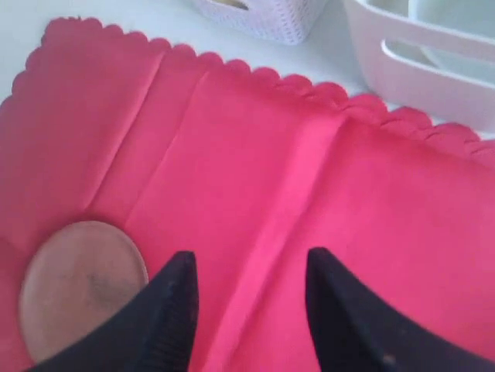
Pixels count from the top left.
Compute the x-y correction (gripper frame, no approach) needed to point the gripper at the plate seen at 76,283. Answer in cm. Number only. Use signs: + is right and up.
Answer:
(-16.7, -16.3)
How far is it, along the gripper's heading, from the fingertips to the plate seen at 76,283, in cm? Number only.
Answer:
21.9
